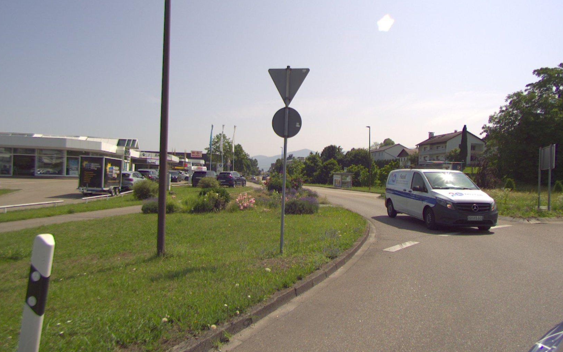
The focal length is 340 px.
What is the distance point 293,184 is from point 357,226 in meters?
14.5

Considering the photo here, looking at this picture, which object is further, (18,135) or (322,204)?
(18,135)

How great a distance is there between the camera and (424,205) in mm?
11151

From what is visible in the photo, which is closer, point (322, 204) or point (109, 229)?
point (109, 229)

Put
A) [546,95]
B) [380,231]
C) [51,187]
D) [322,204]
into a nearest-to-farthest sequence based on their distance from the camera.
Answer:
[380,231], [322,204], [51,187], [546,95]

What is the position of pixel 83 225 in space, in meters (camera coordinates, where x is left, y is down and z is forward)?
(6.31, 1.51, 10.72)

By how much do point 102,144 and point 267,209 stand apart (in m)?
36.9

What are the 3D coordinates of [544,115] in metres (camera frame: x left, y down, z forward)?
(-44.11, -9.78, 58.43)

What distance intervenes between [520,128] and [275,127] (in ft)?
216

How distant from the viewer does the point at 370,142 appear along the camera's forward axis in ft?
148

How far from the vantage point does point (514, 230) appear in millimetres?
10293

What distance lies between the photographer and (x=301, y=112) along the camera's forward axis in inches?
267

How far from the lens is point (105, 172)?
22632 mm

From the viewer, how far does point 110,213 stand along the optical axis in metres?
13.7

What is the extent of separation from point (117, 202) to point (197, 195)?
5880mm

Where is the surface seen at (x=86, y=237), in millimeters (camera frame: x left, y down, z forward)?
(5120, 1555, 8818)

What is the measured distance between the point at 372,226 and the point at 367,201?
1088cm

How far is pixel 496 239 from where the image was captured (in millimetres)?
8584

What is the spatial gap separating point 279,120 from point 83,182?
20.3 meters

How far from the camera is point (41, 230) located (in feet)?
32.0

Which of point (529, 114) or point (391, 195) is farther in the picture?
point (529, 114)

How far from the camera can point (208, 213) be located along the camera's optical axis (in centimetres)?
1290

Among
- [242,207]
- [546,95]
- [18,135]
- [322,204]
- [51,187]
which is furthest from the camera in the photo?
[546,95]
